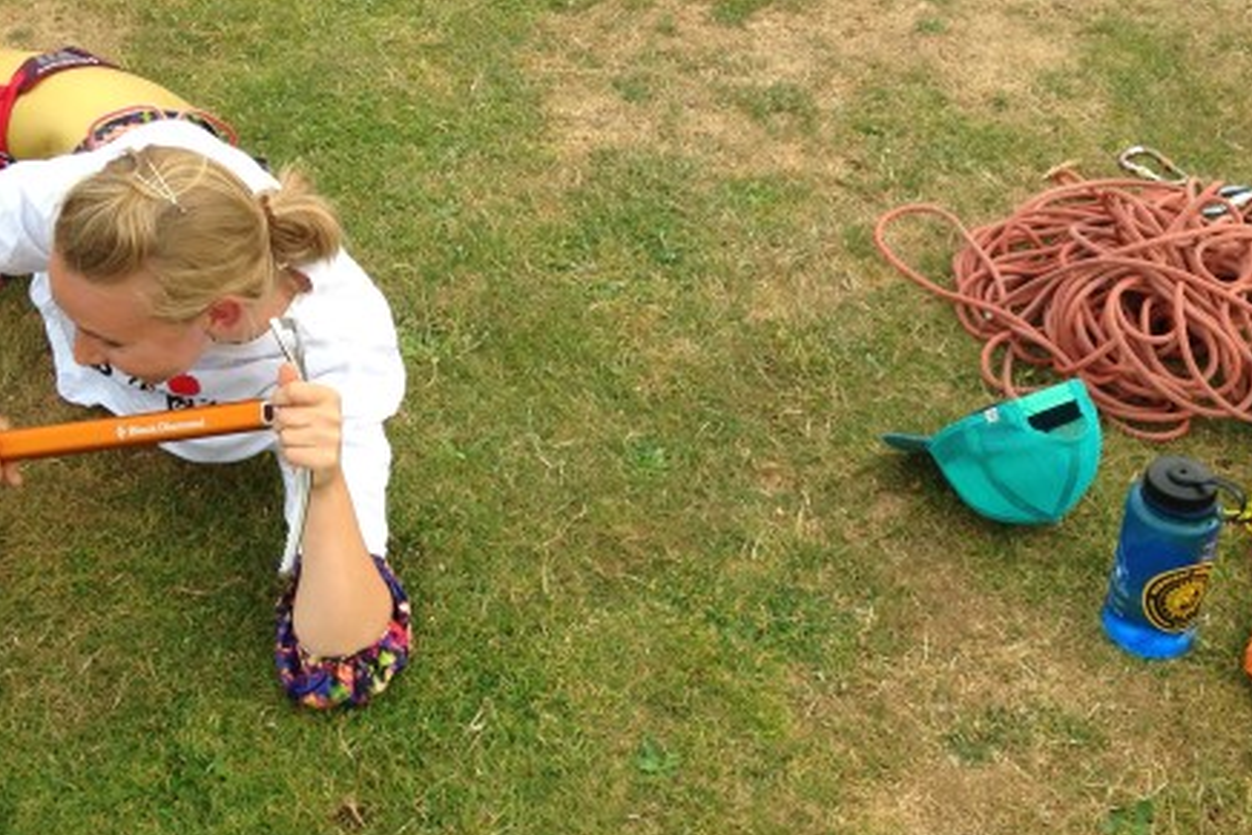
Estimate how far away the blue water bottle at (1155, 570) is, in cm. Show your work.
Endpoints: (1186, 457), (1137, 657)
Actual size ≈ 35.6 cm
Size in pixels = √((1186 - 1137)² + (657 - 457)²) = 206 px
Focal length ≈ 1460 px
Distance from the camera = focal length × actual size / size in pixels = 1460 × 35.6 / 206 = 252.3 cm
